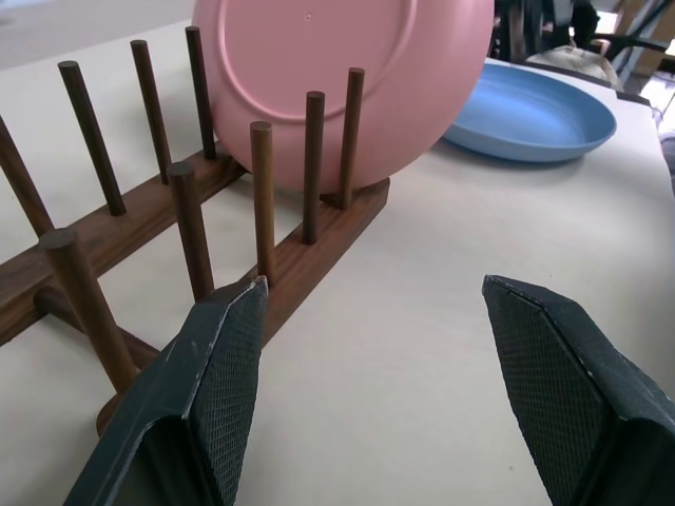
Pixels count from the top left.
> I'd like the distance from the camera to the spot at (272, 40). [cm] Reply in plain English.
Close to 24.2 centimetres.
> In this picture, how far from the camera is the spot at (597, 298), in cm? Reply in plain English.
About 24.3 centimetres from the camera.
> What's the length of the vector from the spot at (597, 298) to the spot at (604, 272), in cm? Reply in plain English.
Just about 2.8 centimetres.
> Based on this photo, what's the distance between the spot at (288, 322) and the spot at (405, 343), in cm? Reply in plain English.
Around 6.0 centimetres, point to point.
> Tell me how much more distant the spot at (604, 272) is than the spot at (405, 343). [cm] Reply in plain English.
The spot at (604, 272) is farther by 5.3 centimetres.
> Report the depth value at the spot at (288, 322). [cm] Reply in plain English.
21.4 centimetres, roughly.
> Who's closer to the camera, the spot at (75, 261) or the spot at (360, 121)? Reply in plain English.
Closer: the spot at (75, 261)
